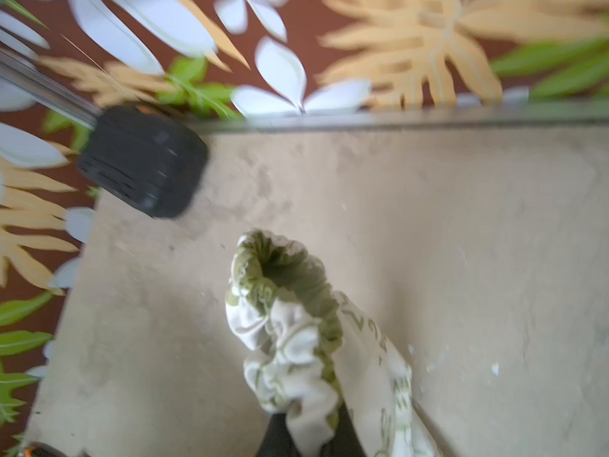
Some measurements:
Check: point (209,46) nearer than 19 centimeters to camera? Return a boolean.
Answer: False
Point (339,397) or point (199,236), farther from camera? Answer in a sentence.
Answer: It would be point (199,236).
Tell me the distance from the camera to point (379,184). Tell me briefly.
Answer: About 30.8 centimeters.
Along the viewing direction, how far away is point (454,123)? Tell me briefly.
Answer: Roughly 29.3 centimeters.
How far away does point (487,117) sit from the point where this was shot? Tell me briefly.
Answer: Depth: 28.4 centimeters.
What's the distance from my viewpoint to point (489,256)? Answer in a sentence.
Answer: It's 25.0 centimeters away.
